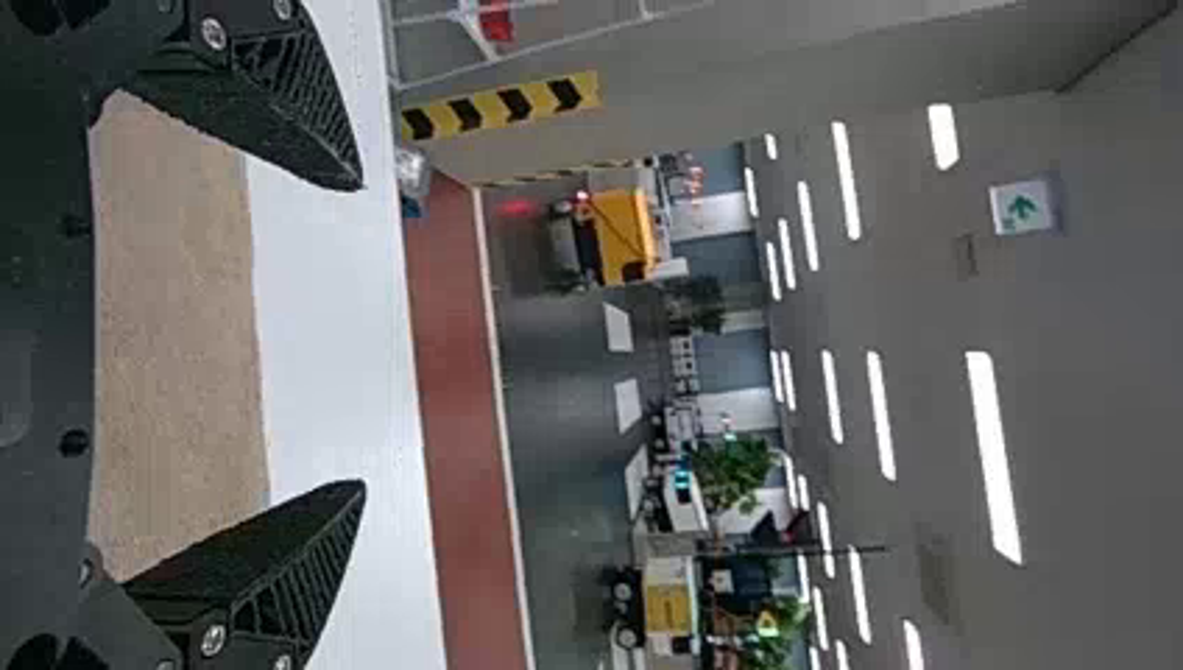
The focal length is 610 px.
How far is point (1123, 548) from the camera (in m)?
2.574
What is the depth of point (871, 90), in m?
2.384
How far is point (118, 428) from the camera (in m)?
0.266
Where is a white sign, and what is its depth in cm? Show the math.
Pixel: (1022, 207)
Endpoints: (1018, 183), (1026, 233)
Size in pixels = √((1026 - 1018)² + (233 - 183)²) = 51 px
Actual size ≈ 22.7 cm
Distance = focal length × actual size / size in pixels = 610 × 22.7 / 51 = 271.5 cm
